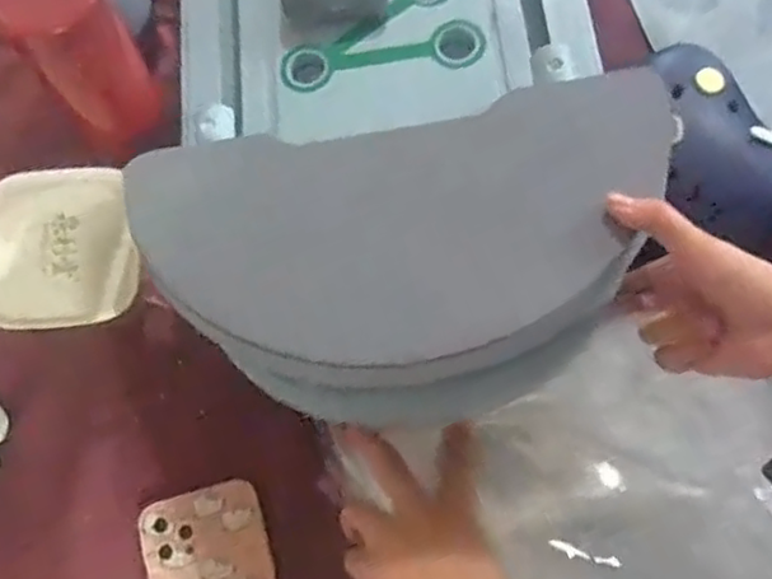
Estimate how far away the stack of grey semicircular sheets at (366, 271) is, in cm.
49.6
